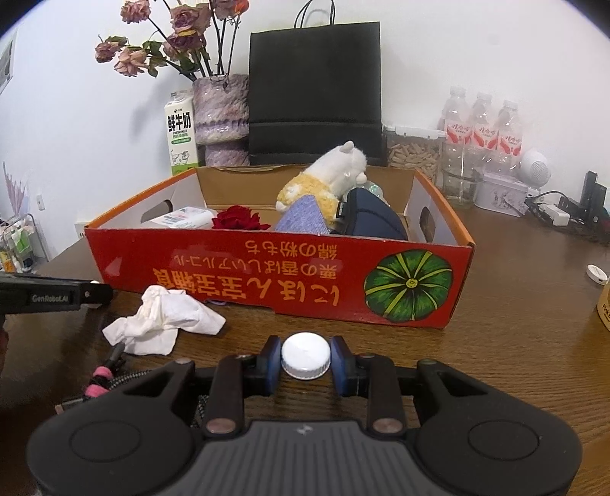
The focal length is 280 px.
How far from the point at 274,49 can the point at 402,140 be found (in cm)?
29.4

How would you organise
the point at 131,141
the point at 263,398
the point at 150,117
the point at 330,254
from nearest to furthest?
1. the point at 263,398
2. the point at 330,254
3. the point at 150,117
4. the point at 131,141

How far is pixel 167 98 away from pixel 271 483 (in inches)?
33.28

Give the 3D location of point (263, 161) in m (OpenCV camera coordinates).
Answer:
(-0.084, -0.223, 0.522)

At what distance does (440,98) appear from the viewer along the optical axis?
0.460 metres

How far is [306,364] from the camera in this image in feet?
0.384

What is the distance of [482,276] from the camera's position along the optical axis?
0.830 ft

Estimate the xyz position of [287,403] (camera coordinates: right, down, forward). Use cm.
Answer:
(-1.0, 7.3, 15.1)

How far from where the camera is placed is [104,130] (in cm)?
68.6

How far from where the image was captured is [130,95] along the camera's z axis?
0.605 m

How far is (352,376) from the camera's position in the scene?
93mm

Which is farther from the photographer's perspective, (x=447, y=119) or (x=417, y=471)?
(x=447, y=119)

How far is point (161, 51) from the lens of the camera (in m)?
0.418

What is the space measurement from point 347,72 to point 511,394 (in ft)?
1.657

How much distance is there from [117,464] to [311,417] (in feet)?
0.396

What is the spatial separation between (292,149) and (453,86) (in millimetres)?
355

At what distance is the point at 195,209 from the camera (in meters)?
0.303

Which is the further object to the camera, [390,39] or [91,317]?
[390,39]

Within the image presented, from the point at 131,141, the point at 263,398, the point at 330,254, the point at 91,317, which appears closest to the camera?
the point at 263,398

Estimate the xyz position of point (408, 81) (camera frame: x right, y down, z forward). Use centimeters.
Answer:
(21.3, -40.3, 46.0)

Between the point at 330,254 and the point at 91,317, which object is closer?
the point at 330,254

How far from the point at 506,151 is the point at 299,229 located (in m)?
0.496

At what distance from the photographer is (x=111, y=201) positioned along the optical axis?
0.835m
